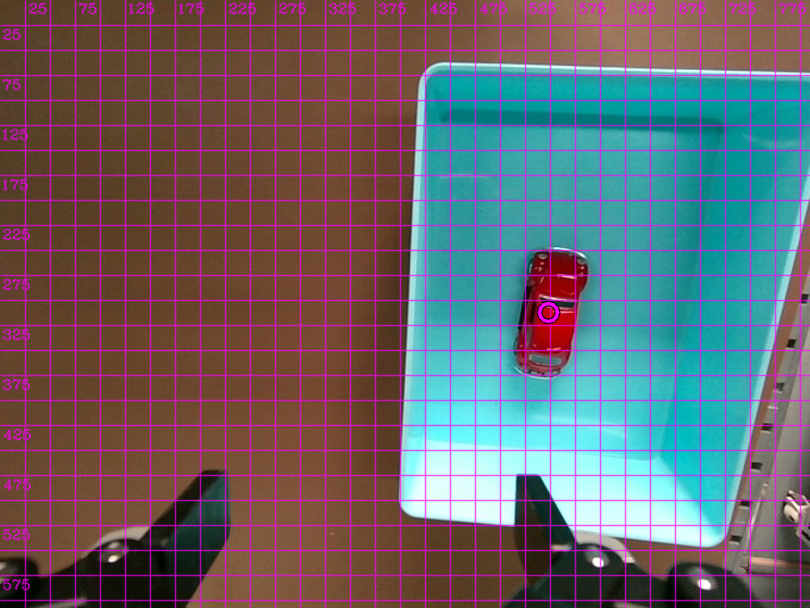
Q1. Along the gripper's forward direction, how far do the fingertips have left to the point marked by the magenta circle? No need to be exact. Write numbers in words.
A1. twenty centimetres

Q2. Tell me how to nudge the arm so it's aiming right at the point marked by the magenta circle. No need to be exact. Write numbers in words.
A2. eleven centimetres right, then three centimetres up

